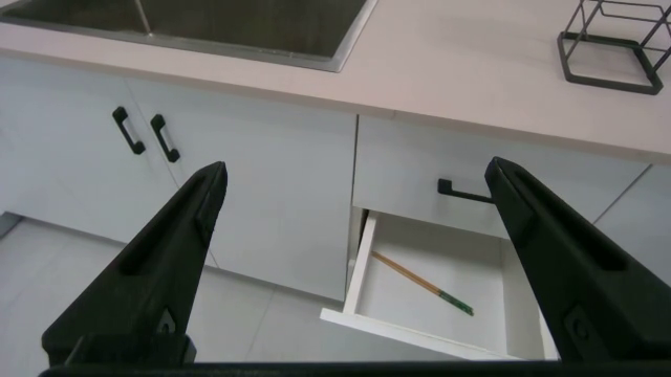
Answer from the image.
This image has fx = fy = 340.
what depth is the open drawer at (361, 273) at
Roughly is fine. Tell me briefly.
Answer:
Somewhere near 604 mm.
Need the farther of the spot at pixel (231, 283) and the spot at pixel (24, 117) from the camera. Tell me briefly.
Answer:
Probably the spot at pixel (231, 283).
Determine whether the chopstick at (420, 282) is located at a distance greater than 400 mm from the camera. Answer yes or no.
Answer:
yes
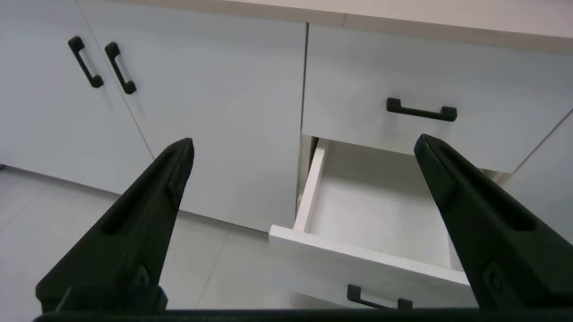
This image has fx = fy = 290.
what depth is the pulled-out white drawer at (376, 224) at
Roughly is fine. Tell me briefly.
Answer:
Somewhere near 643 mm.
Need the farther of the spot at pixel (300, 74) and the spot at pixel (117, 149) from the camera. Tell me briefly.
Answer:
Probably the spot at pixel (117, 149).
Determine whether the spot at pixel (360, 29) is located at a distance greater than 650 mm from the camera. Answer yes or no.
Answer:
no
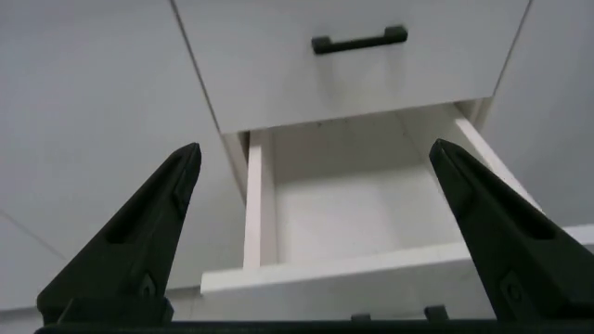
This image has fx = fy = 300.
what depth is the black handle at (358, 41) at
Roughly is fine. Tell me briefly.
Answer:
Somewhere near 330 mm.
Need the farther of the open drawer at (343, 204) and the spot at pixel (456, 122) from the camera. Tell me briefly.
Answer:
Probably the open drawer at (343, 204).
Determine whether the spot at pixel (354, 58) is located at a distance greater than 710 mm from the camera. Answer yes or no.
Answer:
no
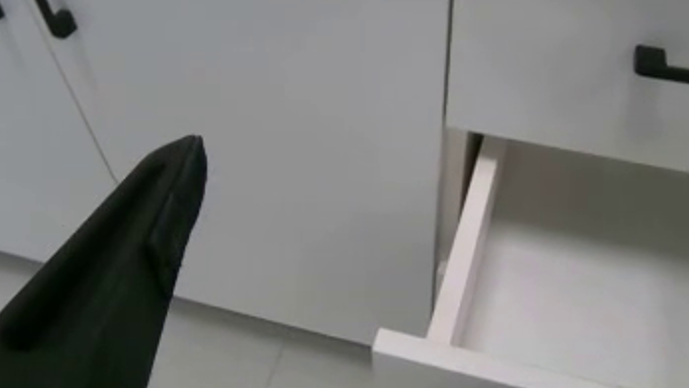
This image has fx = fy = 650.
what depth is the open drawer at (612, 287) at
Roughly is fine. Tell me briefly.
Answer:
Somewhere near 645 mm.
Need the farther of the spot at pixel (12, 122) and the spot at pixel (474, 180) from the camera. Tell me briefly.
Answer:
Probably the spot at pixel (12, 122).
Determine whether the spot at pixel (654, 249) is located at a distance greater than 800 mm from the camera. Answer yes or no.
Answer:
no
